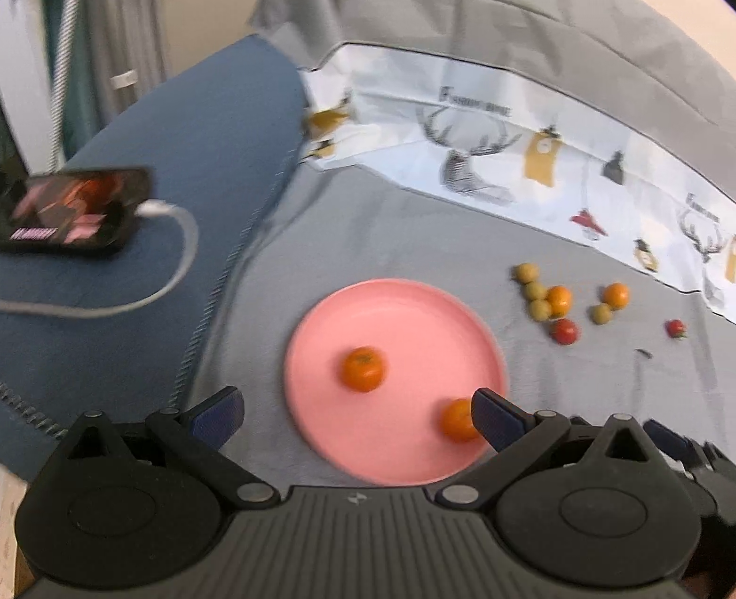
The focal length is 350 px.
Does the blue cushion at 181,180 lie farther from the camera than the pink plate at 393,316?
No.

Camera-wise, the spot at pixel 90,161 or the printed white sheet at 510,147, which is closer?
It's the spot at pixel 90,161.

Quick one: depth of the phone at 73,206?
It's about 17.0cm away.

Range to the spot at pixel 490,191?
Estimated at 51.2cm.

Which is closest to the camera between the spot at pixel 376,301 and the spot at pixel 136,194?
Closer: the spot at pixel 136,194

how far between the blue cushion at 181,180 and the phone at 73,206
roughly 9.4cm

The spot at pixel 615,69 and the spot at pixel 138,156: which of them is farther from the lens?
The spot at pixel 615,69, I'd say.

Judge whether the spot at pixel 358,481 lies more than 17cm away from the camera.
Yes.

